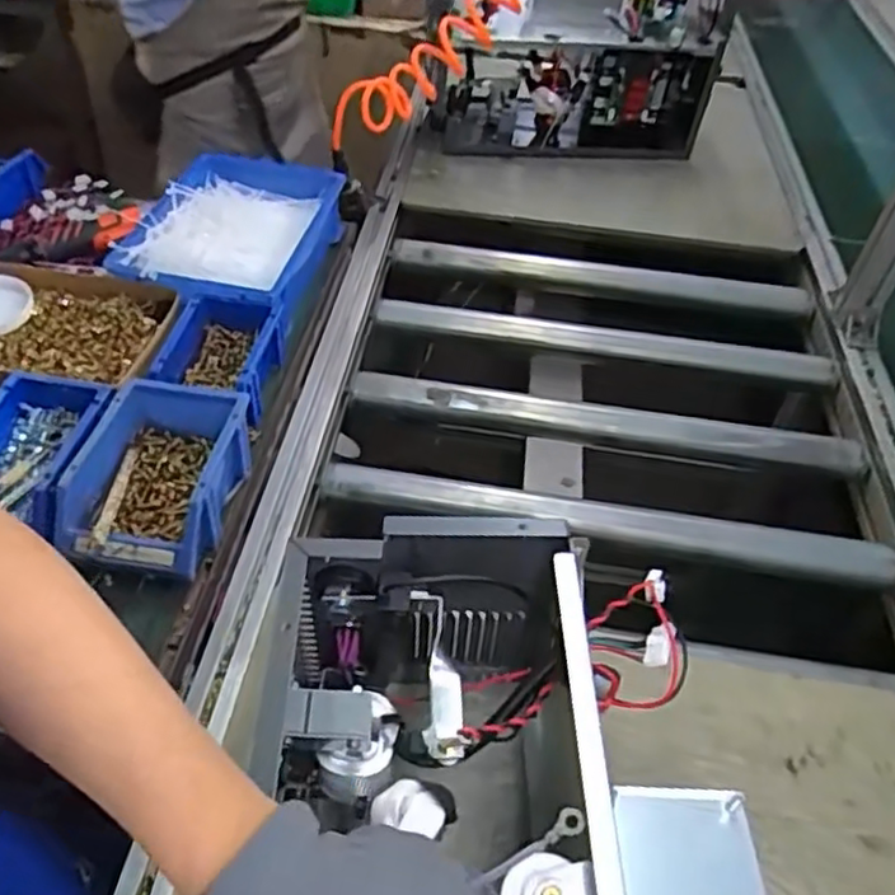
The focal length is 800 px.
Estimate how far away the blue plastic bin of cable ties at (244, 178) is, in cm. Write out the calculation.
Opposite edges: (104, 266), (341, 178)
True span ~ 32.0 cm
Span in pixels = sqrt((341 - 104)**2 + (266 - 178)**2) = 253 px
Distance from the camera = focal length * true span / span in pixels = 800 * 32.0 / 253 = 101.2 cm
